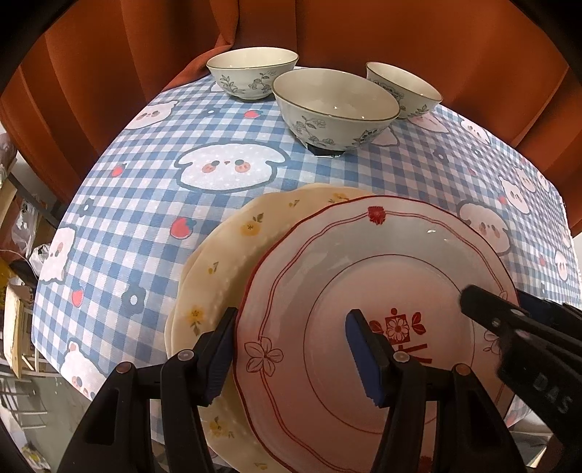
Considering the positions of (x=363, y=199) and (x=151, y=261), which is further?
(x=151, y=261)

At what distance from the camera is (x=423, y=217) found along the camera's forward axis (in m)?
0.128

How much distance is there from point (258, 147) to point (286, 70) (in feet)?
0.389

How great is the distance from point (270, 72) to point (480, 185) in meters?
0.338

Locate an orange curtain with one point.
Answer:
(363, 30)

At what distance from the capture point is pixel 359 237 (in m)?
0.131

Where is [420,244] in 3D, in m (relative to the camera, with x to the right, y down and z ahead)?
(0.084, -0.007, 0.131)

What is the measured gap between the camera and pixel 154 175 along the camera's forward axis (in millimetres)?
204

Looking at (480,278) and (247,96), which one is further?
(247,96)

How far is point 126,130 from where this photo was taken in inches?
9.63

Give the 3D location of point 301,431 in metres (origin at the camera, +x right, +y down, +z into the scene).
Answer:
(0.004, 0.091, 0.089)

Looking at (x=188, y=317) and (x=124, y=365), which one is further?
(x=188, y=317)

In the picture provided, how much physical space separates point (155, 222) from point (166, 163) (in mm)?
82

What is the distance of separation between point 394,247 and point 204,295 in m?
0.119

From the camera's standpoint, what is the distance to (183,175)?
20.5 centimetres

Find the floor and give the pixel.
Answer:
[51, 412]

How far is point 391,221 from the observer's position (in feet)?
0.430

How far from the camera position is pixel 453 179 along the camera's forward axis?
23.6cm

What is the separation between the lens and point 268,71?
200 mm
